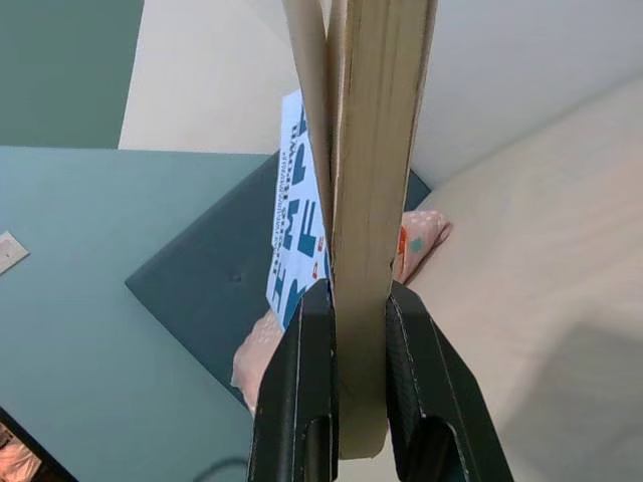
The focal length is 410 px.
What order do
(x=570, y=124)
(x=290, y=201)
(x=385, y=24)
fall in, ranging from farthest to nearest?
(x=570, y=124) > (x=290, y=201) > (x=385, y=24)

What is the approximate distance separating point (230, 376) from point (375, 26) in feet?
3.471

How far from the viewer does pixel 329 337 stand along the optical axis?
76 millimetres

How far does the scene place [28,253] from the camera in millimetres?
1053

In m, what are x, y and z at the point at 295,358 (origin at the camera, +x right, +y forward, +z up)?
(-0.005, 0.072, -0.022)

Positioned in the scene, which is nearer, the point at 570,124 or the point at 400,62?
the point at 400,62

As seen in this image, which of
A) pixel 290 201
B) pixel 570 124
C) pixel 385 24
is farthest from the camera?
pixel 570 124

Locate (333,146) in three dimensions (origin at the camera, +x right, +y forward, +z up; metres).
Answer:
(0.002, 0.082, 0.018)

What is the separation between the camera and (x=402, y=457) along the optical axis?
7.2 cm

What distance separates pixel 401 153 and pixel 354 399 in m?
0.054

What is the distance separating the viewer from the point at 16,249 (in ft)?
3.472

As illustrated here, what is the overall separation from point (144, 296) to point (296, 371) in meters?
1.053

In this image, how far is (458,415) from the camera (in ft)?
0.215

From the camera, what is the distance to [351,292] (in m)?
0.084

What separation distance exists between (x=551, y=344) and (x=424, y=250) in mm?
460

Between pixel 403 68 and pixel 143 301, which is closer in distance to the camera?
pixel 403 68

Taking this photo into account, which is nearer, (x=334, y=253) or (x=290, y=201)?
(x=334, y=253)

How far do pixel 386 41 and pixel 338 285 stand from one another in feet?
0.151

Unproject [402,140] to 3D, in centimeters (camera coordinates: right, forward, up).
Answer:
(1.5, 7.5, 1.8)

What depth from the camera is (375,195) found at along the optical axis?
0.254ft

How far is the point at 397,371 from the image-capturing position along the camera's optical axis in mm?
77

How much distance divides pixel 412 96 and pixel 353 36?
1.5cm

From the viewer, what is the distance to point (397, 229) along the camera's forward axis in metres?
0.080
